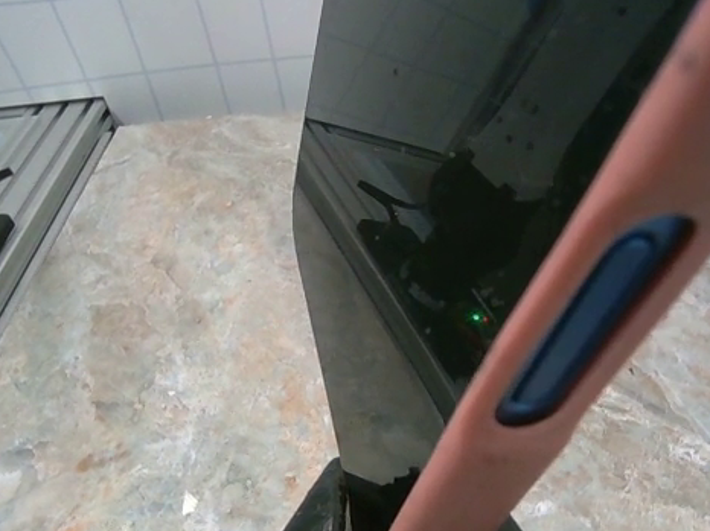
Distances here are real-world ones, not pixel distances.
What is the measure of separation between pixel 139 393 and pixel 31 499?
3.16 inches

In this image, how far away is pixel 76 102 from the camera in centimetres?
69.5

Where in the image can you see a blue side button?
(590,321)

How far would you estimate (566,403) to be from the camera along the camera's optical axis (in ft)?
0.151

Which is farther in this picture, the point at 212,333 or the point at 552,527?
the point at 212,333

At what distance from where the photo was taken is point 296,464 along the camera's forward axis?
0.334m

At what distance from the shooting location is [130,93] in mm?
687

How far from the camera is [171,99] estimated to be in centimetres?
69.3

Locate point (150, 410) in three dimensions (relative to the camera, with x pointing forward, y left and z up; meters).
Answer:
(0.374, 0.126, -0.090)

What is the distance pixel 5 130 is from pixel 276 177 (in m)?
0.338

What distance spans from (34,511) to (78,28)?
0.502m

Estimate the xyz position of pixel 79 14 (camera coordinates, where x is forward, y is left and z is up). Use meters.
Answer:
(0.627, 0.283, 0.259)

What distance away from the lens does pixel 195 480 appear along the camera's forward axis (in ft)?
1.100

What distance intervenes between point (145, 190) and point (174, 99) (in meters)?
0.189

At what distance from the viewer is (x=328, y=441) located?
1.122ft

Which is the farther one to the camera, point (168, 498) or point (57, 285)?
point (57, 285)

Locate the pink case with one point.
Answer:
(611, 207)

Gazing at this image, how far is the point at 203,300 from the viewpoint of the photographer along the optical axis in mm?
439

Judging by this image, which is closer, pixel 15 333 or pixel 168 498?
pixel 168 498

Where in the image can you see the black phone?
(421, 207)
